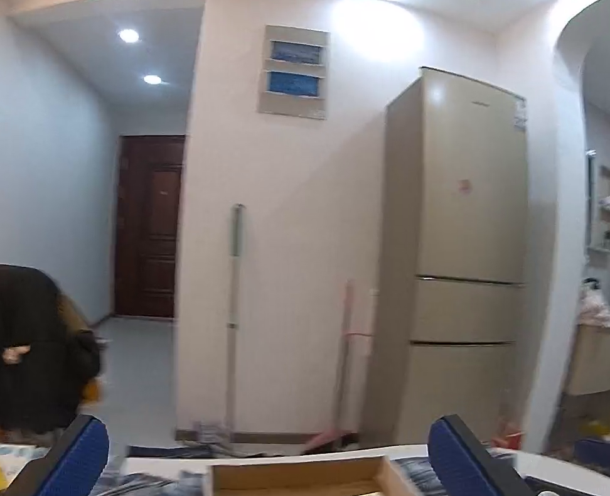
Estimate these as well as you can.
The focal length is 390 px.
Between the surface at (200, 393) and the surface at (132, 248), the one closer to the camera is the surface at (200, 393).
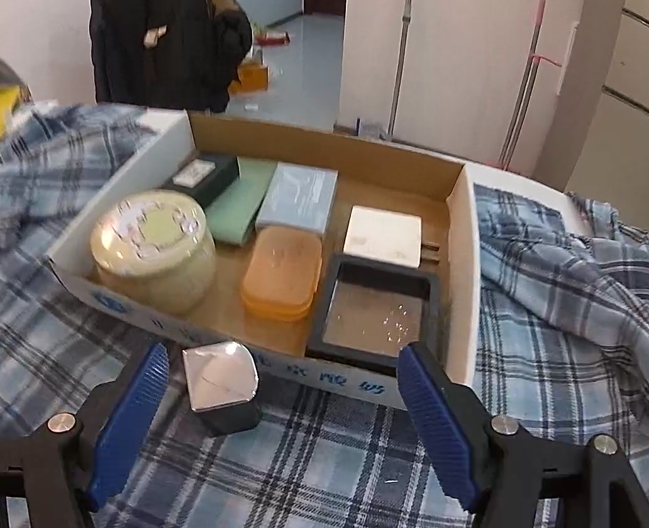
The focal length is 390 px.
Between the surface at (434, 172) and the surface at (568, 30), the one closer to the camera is the surface at (434, 172).
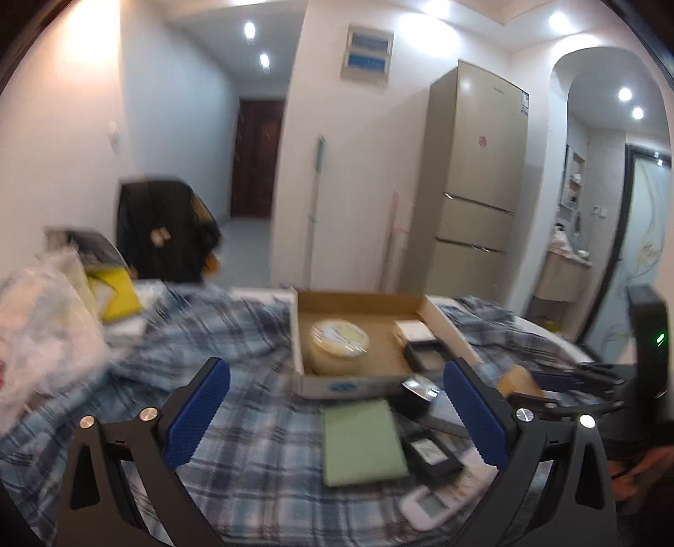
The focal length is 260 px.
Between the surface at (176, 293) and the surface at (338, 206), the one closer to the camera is the surface at (176, 293).
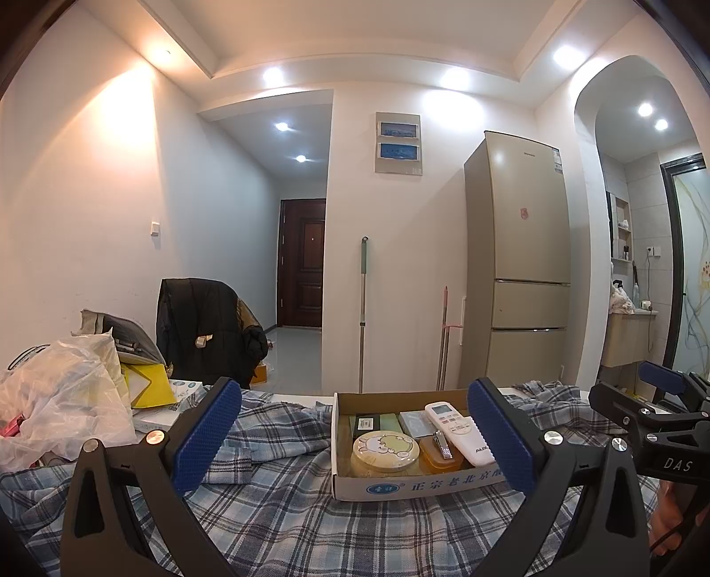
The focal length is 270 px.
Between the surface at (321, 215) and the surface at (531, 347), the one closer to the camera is the surface at (531, 347).
